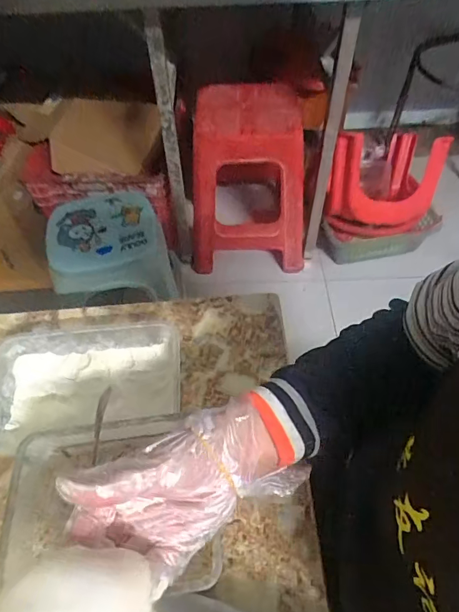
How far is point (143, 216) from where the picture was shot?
101.8 centimetres

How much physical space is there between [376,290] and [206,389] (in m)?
0.914

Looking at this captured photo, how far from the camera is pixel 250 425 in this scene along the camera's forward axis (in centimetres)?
30.9

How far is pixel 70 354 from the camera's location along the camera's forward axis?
52.5 cm

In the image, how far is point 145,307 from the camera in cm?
59.8

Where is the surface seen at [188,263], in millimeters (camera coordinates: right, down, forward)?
(-121, -126, 1269)

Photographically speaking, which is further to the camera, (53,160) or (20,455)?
(53,160)

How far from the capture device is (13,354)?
505 millimetres

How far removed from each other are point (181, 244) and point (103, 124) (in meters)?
0.512

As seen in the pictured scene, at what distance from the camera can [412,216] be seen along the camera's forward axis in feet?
3.723

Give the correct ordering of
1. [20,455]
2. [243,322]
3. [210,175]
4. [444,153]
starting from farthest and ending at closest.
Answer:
[210,175]
[444,153]
[243,322]
[20,455]

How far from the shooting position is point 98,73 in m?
1.169

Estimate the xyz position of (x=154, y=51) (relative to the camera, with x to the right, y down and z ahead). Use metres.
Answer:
(-0.144, -0.492, 0.824)

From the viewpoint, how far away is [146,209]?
1.057 meters

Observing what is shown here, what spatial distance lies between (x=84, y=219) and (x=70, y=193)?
0.193 metres

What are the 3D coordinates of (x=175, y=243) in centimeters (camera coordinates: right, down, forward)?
(-15.3, -17.8, 121.5)

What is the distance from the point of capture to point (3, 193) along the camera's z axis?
42.79 inches

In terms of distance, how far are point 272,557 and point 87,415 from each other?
24.7cm

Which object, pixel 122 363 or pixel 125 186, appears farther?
pixel 125 186

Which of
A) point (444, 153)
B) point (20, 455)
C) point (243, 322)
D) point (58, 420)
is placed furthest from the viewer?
point (444, 153)

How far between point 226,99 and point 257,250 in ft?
1.339

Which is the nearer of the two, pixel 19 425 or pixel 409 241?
pixel 19 425

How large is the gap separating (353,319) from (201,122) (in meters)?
0.726
